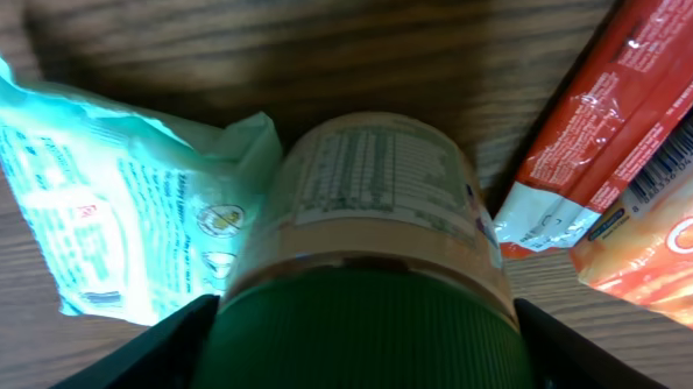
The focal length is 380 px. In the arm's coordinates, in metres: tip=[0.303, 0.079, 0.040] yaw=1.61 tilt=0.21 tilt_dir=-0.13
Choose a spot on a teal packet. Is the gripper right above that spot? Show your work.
Teal packet: pixel (139, 183)
Going straight down, the gripper lands at: (372, 196)
Offset right in the image ~ -0.064 m
Offset up in the image ~ 0.023 m
Image right, in the arm's axes = (cos(yaw), sin(yaw)) = (cos(1.61), sin(1.61)) = (-0.039, 0.999)
Image up, in the arm's axes = (-sin(yaw), cos(yaw)) = (-0.999, -0.039)
Move = offset right * image right + offset up * image up = -0.064 * (-0.039, 0.999) + 0.023 * (-0.999, -0.039) = (-0.020, -0.065) m
New position = tip + move = (0.303, 0.079) + (-0.020, -0.065) = (0.283, 0.014) m
Distance to move = sqrt((-0.020)**2 + (-0.065)**2) = 0.068 m
Lined up (within 0.02 m)? 0.068 >= 0.02, so no
